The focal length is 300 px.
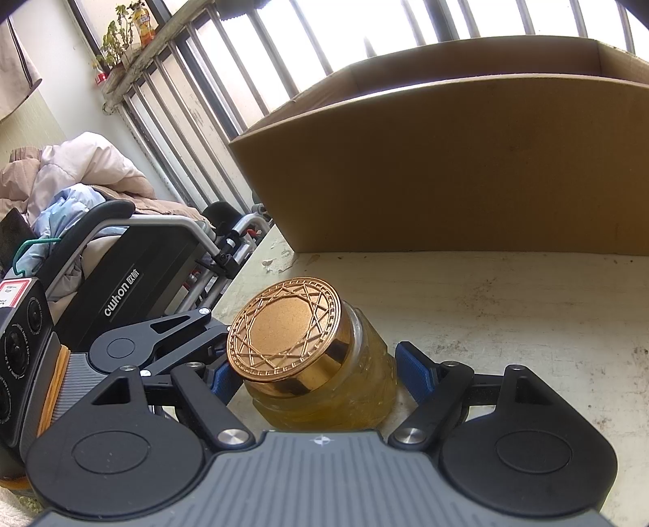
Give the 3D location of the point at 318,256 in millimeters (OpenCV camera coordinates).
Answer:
(-3, -18, 261)

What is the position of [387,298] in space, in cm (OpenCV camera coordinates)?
(4.4, 1.4, 20.1)

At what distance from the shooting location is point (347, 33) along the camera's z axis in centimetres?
52.5

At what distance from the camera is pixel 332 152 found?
180mm

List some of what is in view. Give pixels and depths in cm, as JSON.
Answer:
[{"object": "folded wheelchair", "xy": [134, 276], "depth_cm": 41.9}]

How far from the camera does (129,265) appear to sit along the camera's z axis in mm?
412

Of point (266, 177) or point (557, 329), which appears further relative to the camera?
point (266, 177)

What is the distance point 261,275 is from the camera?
27.3 cm

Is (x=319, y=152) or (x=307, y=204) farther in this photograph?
(x=307, y=204)

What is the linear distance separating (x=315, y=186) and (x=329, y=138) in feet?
0.132

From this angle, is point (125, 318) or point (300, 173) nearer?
point (300, 173)

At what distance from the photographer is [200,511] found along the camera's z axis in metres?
0.035

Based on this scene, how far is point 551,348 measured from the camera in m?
0.126

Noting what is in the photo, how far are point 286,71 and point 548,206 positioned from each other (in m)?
0.750

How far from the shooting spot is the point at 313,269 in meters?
0.253

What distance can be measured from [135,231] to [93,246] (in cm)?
7.8

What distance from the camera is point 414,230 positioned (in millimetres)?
203

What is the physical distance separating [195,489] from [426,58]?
0.455 meters
